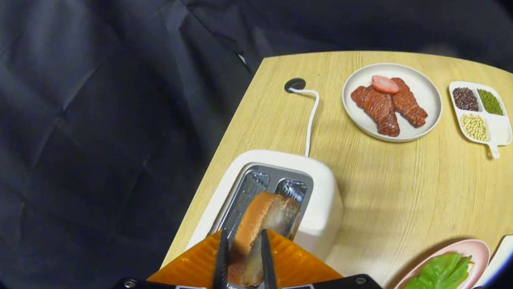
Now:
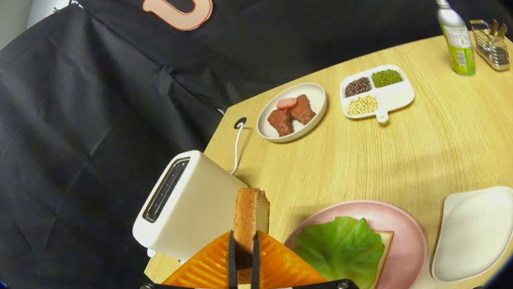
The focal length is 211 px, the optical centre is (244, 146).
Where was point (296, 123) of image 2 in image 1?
[401, 119]
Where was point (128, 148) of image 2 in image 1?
[117, 99]
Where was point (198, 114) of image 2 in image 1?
[214, 57]
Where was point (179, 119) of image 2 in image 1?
[187, 60]
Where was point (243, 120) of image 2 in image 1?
[298, 83]
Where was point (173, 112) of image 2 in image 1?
[182, 53]
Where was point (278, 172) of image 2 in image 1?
[381, 183]
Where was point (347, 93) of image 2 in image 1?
[457, 103]
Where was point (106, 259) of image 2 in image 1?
[90, 248]
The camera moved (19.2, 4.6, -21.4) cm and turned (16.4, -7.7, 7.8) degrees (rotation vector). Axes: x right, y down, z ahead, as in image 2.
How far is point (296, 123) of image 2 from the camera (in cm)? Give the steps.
Match in image 1: (401, 119)
Lens distortion: too large to triangulate
Depth ≈ 49.1 cm
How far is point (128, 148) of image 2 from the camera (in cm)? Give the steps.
Match in image 1: (117, 99)
Lens distortion: too large to triangulate
Depth ≈ 86.5 cm
